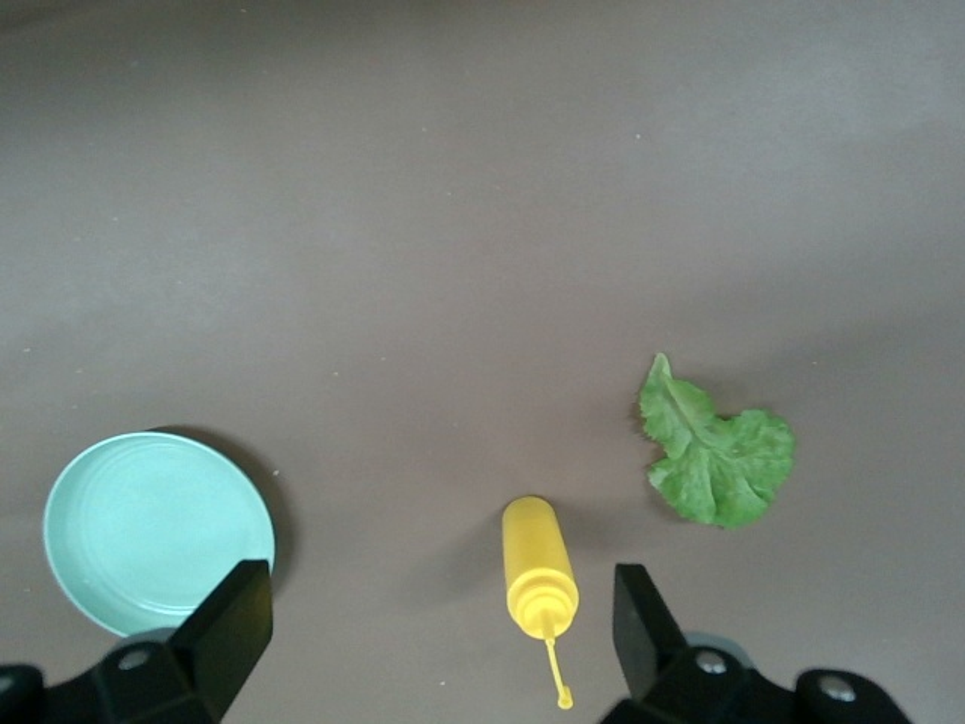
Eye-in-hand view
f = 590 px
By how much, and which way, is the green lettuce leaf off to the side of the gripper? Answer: Right: 21.8 cm.
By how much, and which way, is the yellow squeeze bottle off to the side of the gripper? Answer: Right: 4.8 cm.
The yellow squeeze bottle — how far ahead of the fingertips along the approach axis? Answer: 20.4 cm.
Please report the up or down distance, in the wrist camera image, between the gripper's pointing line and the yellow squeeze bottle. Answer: Down: 11.0 cm.
